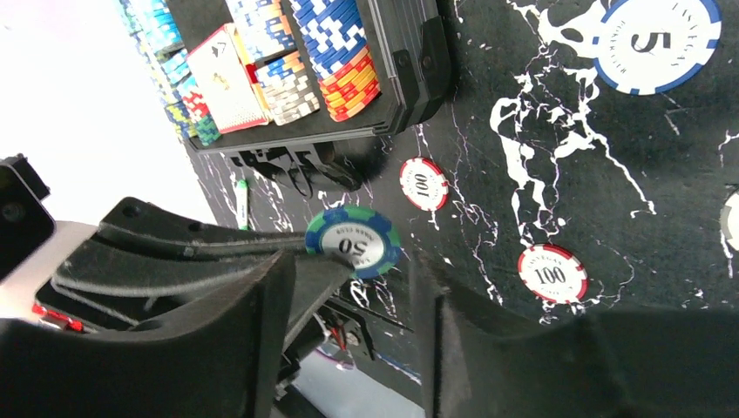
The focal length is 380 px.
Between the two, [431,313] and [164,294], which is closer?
[431,313]

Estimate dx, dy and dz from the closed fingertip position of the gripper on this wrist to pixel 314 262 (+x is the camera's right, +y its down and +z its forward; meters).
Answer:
(-0.015, 0.003, 0.007)

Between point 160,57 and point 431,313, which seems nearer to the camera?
point 431,313

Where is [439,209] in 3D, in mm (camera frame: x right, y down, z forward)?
(49, -2, 268)

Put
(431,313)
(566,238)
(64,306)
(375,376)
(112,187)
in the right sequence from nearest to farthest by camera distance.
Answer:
(431,313) → (64,306) → (566,238) → (375,376) → (112,187)

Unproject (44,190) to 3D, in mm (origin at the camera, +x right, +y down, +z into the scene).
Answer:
(-158, -11, 181)

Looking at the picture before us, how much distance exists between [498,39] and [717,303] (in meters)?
0.16

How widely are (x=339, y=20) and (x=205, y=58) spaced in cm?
15.4

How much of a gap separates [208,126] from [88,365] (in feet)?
1.08

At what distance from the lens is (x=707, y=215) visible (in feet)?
0.52

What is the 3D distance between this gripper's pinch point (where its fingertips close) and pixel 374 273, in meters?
0.01

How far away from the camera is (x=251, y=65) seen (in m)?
0.25

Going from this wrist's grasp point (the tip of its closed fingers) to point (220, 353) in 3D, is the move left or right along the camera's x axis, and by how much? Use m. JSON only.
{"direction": "left", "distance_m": 0.021}

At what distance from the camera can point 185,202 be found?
2.185 ft

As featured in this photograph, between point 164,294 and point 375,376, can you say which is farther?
point 375,376

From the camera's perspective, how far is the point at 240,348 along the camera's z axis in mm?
83

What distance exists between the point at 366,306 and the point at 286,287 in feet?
0.98

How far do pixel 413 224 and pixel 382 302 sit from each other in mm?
127

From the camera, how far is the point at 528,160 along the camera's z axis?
0.666 feet

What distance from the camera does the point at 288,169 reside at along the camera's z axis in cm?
34.1

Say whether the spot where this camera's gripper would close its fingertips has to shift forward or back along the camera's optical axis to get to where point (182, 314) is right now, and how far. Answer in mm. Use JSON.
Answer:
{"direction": "back", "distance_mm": 67}

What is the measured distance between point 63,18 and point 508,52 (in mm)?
634

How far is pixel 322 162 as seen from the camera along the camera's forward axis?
25.8cm

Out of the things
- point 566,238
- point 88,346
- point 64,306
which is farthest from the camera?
point 566,238

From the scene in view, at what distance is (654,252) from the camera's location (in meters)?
0.18

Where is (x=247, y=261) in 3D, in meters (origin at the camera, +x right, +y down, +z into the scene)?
(-0.053, 0.021, 0.163)

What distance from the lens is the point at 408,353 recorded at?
0.41 meters
